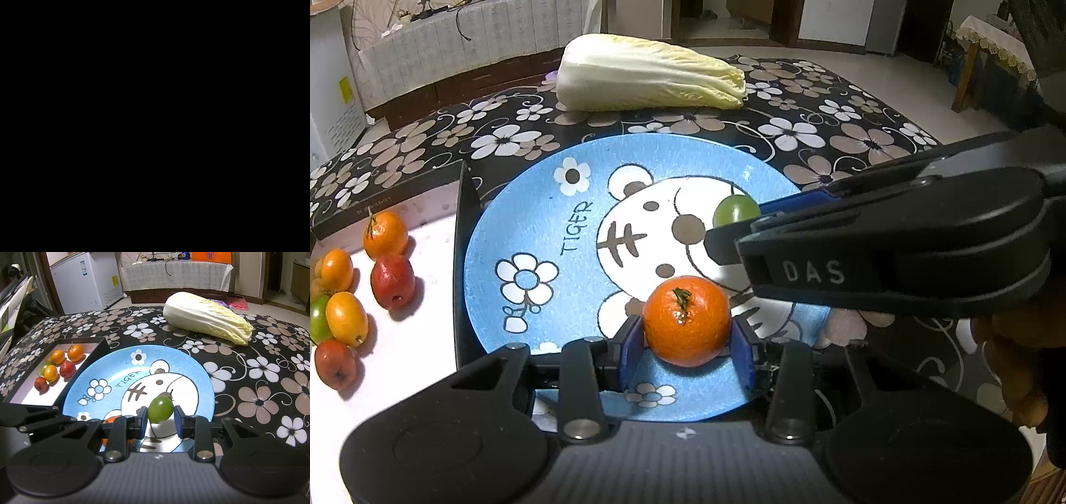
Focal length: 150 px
Query: Can you tell how far the green tomato near 160,412 is from the camera?
Result: It's roughly 5.5 in from the lens.
Query: I want to know how far pixel 68,269 is from the camera.
Result: I'd say 55.2 in.
Query: what is distance between pixel 135,339 and pixel 71,317
Result: My estimate is 16.5 in.
